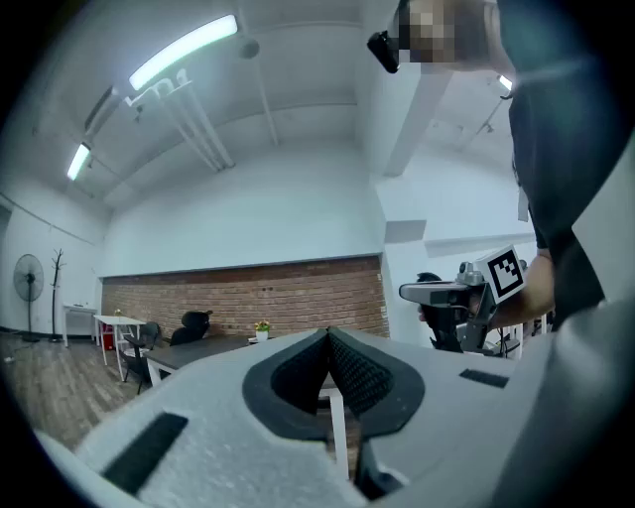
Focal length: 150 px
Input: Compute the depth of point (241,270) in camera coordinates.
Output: roughly 1391 millimeters
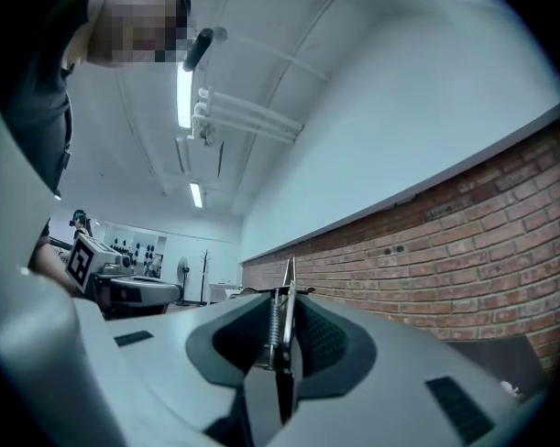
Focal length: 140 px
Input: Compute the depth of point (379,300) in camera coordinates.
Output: roughly 571 millimeters
